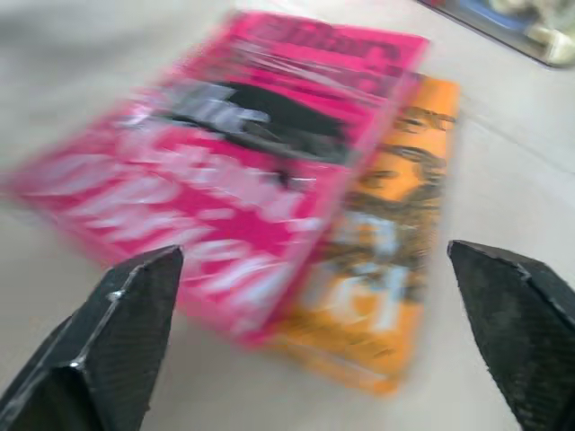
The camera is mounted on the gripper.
The distance from the camera to the orange-yellow book at column 383, row 269 is 176 mm.
When point column 311, row 298 and point column 436, row 186 are compared by distance to the camera, the closer is point column 311, row 298.
The depth of point column 91, row 207 is 170 mm.
A string stretched from point column 262, row 188 to the orange-yellow book at column 383, row 269 would measure 73 mm.
The distance of point column 91, row 207 from point column 311, row 298 is about 115 mm.
Point column 262, row 188 is at a depth of 171 mm.
The camera depth at point column 204, row 153 is 188 mm.
